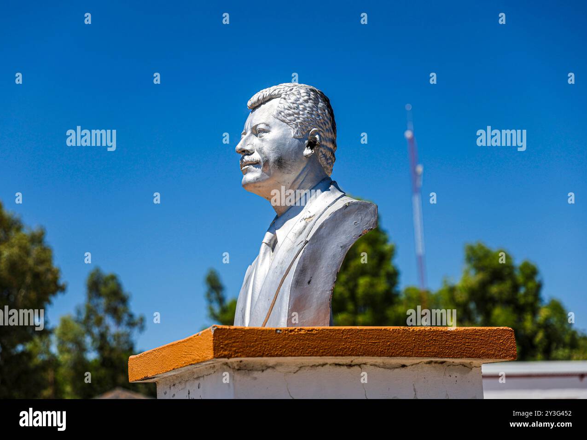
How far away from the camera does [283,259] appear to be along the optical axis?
5.23 meters

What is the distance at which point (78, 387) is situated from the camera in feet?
115

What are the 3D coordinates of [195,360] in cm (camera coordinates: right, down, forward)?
(-55, 78, 404)

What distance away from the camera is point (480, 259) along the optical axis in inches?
1205

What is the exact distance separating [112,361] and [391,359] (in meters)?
35.7

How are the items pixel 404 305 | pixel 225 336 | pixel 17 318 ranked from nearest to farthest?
1. pixel 225 336
2. pixel 17 318
3. pixel 404 305

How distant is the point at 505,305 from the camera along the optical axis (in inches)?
1160

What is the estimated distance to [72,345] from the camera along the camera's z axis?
37.2 meters

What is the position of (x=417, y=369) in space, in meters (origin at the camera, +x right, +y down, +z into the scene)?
(0.74, 0.90, 4.33)

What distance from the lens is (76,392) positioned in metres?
35.2

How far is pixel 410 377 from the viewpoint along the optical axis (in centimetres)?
431

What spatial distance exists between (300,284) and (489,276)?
26.4 metres

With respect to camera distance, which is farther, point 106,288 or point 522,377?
point 106,288

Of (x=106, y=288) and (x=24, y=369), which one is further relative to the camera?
(x=106, y=288)

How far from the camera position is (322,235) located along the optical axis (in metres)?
5.22

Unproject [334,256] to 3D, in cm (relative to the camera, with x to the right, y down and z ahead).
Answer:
(30, 26, 523)

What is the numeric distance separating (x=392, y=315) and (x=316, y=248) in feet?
74.2

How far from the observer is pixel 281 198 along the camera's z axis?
565cm

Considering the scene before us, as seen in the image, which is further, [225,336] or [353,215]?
[353,215]

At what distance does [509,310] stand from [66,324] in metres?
22.6

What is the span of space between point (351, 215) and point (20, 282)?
1969 centimetres

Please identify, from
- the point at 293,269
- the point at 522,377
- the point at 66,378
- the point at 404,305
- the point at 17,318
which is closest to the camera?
the point at 293,269

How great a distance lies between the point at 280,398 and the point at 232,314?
26.3 m
